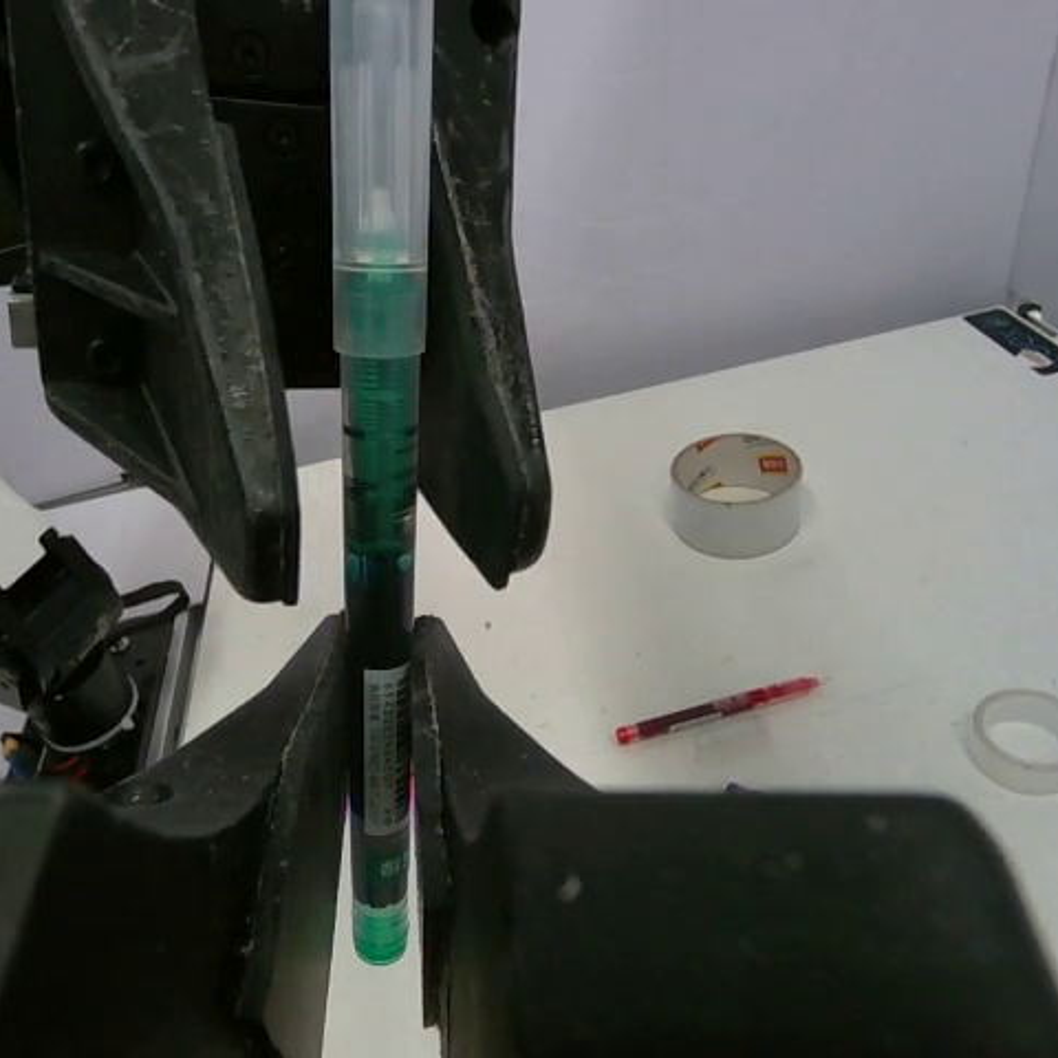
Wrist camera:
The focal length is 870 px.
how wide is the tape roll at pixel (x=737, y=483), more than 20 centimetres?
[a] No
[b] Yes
[a]
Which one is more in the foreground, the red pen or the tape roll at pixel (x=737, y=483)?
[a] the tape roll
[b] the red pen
[b]
